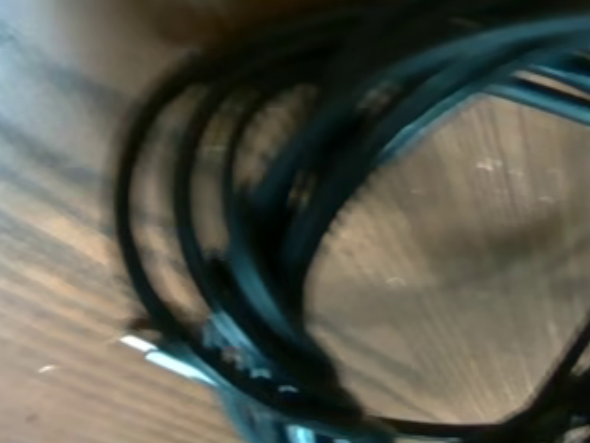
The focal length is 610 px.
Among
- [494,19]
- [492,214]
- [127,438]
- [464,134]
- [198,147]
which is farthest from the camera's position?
[127,438]

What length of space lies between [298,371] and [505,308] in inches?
4.27

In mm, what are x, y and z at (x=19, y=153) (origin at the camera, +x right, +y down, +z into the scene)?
(-51, -12, 112)

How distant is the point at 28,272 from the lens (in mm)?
133

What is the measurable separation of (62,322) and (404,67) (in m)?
0.107

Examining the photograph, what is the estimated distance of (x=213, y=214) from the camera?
0.129m

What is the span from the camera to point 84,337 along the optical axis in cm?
15.4

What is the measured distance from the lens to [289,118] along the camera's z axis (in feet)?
0.380

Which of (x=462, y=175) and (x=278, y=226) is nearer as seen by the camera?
(x=278, y=226)

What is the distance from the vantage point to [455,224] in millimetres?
153

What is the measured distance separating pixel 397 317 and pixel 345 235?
4.4 cm

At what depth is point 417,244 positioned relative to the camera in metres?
0.155

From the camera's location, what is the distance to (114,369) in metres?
0.167

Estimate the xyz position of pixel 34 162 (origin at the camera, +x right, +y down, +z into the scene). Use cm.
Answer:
(-4.9, -1.1, 11.4)

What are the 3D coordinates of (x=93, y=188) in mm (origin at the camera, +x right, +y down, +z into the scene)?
(-40, -6, 121)

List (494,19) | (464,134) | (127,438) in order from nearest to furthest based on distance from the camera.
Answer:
1. (494,19)
2. (464,134)
3. (127,438)

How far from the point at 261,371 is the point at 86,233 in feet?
0.173

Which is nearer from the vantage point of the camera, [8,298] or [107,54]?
[107,54]

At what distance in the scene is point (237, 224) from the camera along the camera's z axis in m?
0.097

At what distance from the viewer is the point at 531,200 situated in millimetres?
152

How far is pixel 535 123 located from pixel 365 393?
0.115 m

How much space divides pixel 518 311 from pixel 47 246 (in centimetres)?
14.0

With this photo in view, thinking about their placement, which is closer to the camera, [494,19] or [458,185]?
[494,19]
